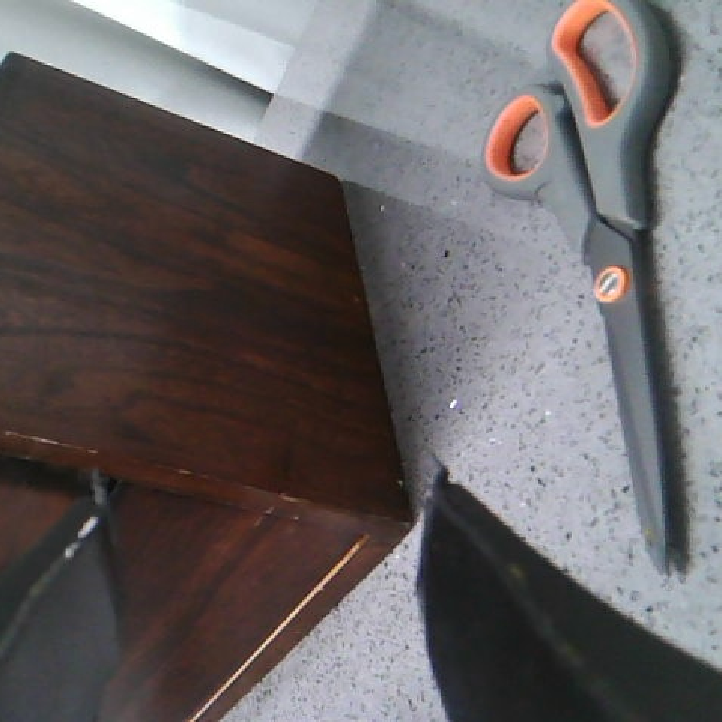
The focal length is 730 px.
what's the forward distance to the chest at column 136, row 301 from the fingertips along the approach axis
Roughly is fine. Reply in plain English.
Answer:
Around 19 cm forward.
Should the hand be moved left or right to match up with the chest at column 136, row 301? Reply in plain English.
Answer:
Left for the chest at column 136, row 301.
